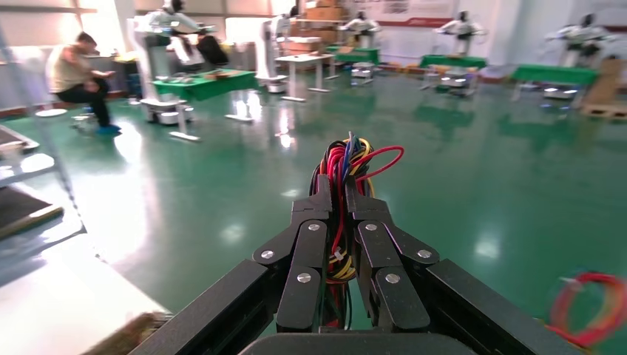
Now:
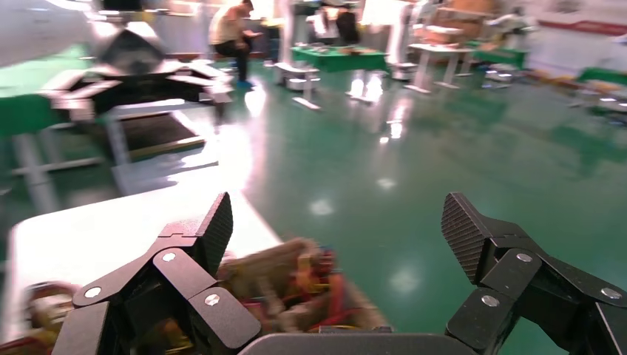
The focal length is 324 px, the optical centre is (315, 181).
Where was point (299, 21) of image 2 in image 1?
[154, 54]
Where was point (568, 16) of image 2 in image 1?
[402, 15]
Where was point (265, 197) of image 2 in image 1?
[157, 247]
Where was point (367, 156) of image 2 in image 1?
[262, 174]
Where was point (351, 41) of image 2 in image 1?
[219, 63]
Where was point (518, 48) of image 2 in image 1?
[370, 46]
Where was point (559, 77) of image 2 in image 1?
[407, 66]
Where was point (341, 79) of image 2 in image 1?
[218, 103]
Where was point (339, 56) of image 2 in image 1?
[206, 83]
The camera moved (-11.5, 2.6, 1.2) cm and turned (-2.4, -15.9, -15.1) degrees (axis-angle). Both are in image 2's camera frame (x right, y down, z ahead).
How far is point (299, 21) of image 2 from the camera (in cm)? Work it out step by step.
In image 1: (154, 54)
Lens distortion: small
Without the rotation = (154, 54) rotated by (2.4, 15.9, 15.1) degrees = (289, 24)
Shift in x = 289 - 299 = -10 px
Pixels from centre = 289 - 315 = -26 px
Depth = (focal length · move right - pixels from centre · move ahead) / shift = (324 · (-11.5) - (-26) · 1.2) / (-10) = (-3726 - (-31.2)) / (-10) = -3694.8 / (-10) = 369.5 cm
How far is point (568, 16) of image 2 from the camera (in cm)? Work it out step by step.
In image 1: (402, 15)
Lens distortion: small
Without the rotation = (402, 15) rotated by (2.4, 15.9, 15.1) degrees = (564, 18)
Shift in x = 564 - 568 = -4 px, too small to triangulate
Estimated depth ≈ 565.3 cm
